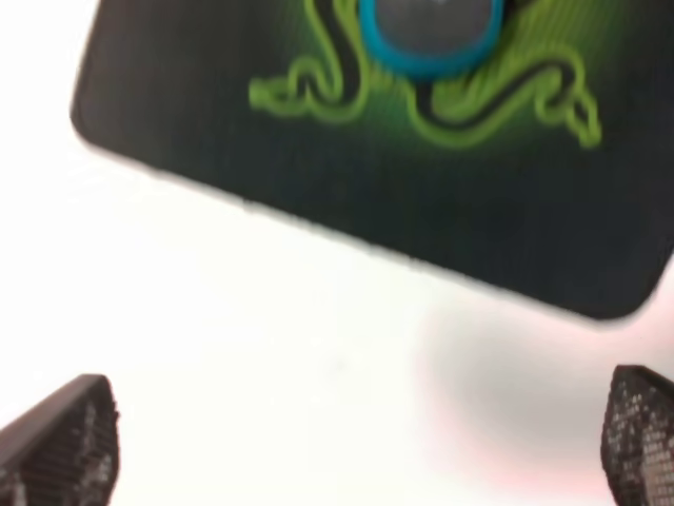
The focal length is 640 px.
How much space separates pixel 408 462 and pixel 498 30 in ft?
0.695

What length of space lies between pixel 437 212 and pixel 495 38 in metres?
0.078

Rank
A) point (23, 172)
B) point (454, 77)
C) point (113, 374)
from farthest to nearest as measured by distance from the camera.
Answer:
point (113, 374) → point (23, 172) → point (454, 77)

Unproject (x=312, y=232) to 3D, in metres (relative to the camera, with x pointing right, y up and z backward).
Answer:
(-0.013, 0.010, -0.299)

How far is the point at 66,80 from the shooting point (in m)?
0.285

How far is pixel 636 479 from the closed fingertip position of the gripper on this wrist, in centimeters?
5.1

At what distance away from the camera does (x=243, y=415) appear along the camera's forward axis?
1.078 ft

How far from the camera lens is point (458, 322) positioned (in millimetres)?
308

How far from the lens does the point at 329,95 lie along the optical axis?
0.917 feet

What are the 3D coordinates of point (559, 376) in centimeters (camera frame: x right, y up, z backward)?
(10.7, -6.0, -31.4)

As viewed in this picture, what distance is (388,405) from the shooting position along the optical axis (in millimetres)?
323

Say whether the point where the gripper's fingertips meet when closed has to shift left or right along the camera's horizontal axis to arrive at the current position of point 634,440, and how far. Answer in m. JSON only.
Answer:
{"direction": "right", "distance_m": 0.049}

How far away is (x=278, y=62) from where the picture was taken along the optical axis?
0.908ft

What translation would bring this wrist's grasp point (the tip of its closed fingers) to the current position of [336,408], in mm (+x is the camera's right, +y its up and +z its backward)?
(-4, -48, -205)

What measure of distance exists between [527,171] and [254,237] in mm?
127

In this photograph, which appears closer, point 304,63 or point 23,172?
point 304,63

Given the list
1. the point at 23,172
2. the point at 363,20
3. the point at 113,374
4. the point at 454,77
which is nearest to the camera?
the point at 363,20

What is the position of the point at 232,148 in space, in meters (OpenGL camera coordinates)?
(-0.048, 0.047, -0.289)

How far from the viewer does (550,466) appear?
12.93 inches

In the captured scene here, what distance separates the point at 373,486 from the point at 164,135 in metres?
0.205

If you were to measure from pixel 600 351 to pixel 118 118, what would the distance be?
24.9 centimetres

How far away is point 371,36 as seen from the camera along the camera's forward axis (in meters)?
0.253

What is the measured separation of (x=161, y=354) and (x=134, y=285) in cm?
3.8

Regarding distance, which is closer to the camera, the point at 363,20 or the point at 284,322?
the point at 363,20

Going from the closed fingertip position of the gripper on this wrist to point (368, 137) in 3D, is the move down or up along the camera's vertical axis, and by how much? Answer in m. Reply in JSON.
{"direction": "up", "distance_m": 0.081}

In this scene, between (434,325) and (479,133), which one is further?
(434,325)

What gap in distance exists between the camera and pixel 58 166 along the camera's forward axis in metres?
0.296
